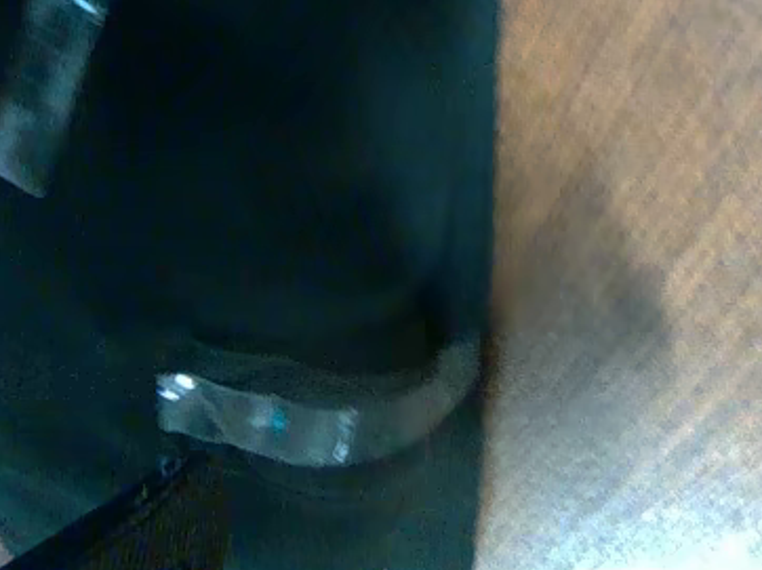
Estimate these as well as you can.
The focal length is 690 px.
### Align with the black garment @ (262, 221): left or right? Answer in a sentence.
Aligning the TCP with the black garment @ (262, 221) requires a shift to the left.

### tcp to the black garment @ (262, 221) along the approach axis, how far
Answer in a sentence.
Counting only the direction the gripper points, the black garment @ (262, 221) is ahead of the jaw tips by 4.9 centimeters.

